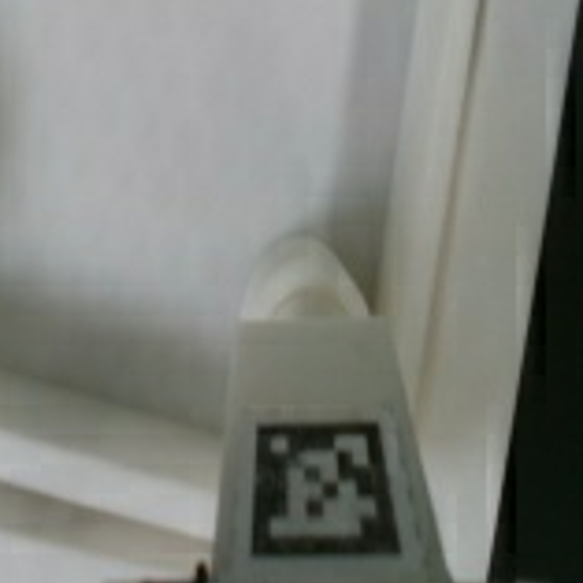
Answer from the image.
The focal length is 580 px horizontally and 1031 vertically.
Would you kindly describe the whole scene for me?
A pale gripper part with a rounded, whitish tip and a square black-and-white marker reaches up from the bottom of a blurry close-up. Behind it is a plain pale surface, with long off-white bars or edges along the right and lower left. A very dark area fills the far right side.
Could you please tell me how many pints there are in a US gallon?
8 pints
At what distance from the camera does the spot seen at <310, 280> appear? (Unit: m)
0.129 meters
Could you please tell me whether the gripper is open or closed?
It's not clear from this view.
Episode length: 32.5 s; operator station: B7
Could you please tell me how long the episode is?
32.5 s
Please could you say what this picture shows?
It shows a blurry close-up of a pale gripper part bearing a square black-and-white marker, in front of a light surface bordered by off-white strips.
